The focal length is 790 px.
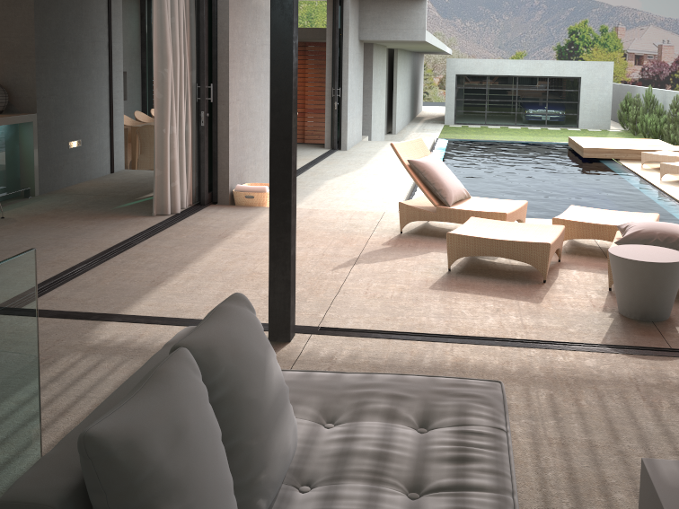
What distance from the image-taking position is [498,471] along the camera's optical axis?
7.50ft

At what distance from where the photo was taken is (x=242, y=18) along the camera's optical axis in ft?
28.1

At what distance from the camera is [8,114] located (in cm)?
847

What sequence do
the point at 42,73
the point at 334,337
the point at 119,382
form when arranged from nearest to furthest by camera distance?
the point at 119,382 < the point at 334,337 < the point at 42,73

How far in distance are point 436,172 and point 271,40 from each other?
11.0ft

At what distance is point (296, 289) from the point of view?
550 cm

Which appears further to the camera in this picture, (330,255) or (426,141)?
(426,141)

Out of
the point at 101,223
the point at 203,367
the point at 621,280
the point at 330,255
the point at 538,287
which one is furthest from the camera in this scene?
the point at 101,223

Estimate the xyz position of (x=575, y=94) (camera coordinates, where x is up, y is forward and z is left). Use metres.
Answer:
(6.56, 31.91, -9.74)

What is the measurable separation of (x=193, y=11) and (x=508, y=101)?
26.1 meters

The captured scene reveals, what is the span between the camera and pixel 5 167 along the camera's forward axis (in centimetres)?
848

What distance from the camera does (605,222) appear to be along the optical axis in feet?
21.4

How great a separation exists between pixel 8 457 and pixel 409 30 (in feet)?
52.4

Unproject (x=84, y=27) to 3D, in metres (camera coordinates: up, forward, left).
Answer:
(2.75, 9.51, 3.10)

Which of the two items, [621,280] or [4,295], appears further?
[621,280]

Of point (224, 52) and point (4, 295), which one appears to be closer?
point (4, 295)

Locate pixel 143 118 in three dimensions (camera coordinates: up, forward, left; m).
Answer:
(2.50, 14.49, 3.60)

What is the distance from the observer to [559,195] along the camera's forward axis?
447 inches

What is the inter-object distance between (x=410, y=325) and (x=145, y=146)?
7.89 meters

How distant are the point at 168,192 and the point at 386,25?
1070 centimetres

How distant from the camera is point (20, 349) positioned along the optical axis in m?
2.30

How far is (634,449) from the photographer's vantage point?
3.28m

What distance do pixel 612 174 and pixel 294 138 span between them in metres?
10.7
